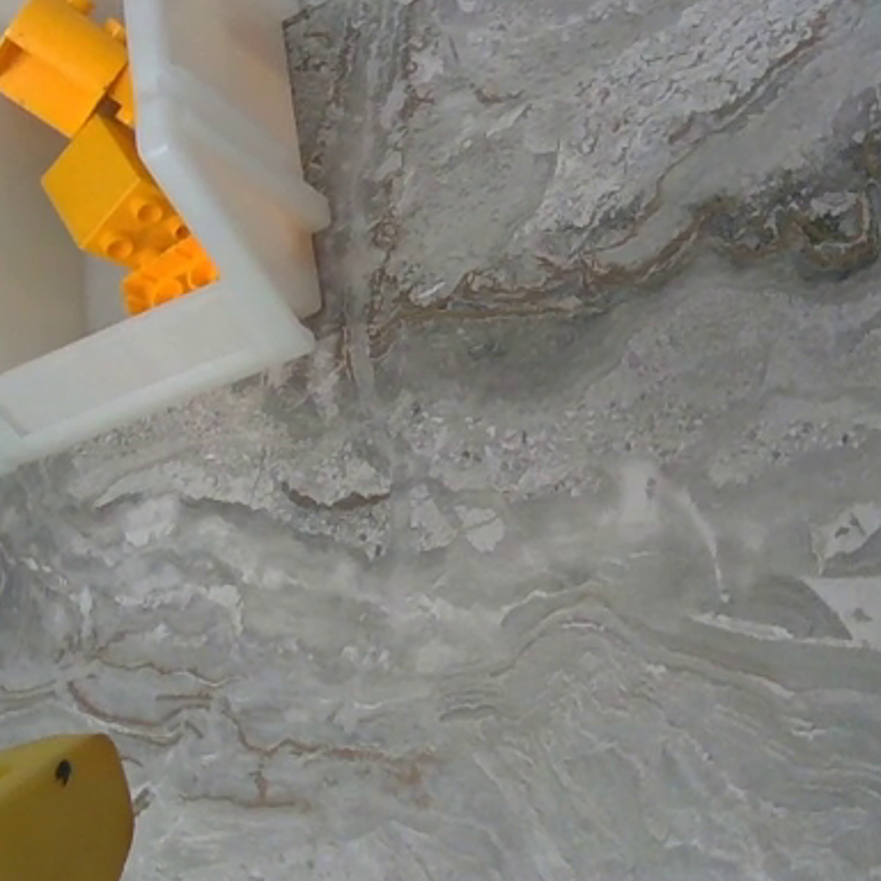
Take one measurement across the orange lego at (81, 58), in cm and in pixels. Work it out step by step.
Real size ≈ 3.7 cm
Opposite edges: (42, 117), (103, 25)
Apparent size = √((103 - 42)² + (117 - 25)²) = 110 px
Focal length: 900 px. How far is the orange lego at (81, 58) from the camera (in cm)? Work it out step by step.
Distance = focal length × real size / apparent size = 900 × 3.7 / 110 = 30.3 cm
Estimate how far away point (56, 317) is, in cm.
31.6
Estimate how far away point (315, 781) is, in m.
0.26
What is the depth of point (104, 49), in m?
0.30
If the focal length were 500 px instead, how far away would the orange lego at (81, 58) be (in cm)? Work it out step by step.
Distance = focal length × real size / apparent size = 500 × 3.7 / 110 = 16.8 cm
